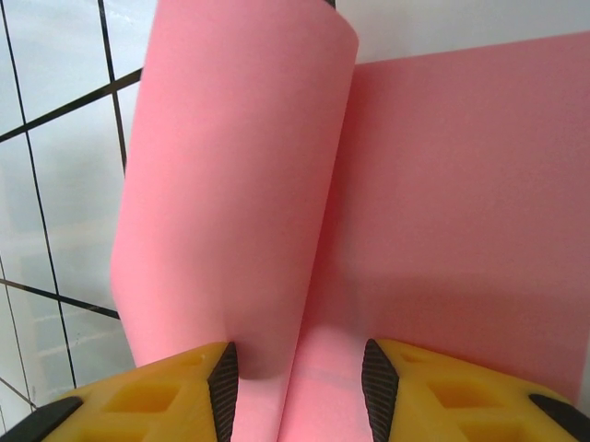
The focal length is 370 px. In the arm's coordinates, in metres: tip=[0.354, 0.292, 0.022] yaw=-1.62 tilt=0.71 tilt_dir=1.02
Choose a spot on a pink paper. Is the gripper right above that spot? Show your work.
Pink paper: pixel (244, 258)
Spot straight below the gripper: (325, 343)
Error right in the image ≈ -0.012 m
Error up in the image ≈ 0.026 m
Image right, in the arm's axes = (cos(yaw), sin(yaw)) = (cos(-1.62), sin(-1.62)) = (-0.049, -0.999)
Image up, in the arm's axes = (-sin(yaw), cos(yaw)) = (0.999, -0.049)
Move = error right · image right + error up · image up = -0.012 · (-0.049, -0.999) + 0.026 · (0.999, -0.049) = (0.027, 0.011) m
Goal = tip + move = (0.354, 0.292) + (0.027, 0.011) = (0.381, 0.303) m
Length of the move = √(0.027² + 0.011²) = 0.029 m
Lined up (within 0.02 m)? 0.029 ≥ 0.02, so no
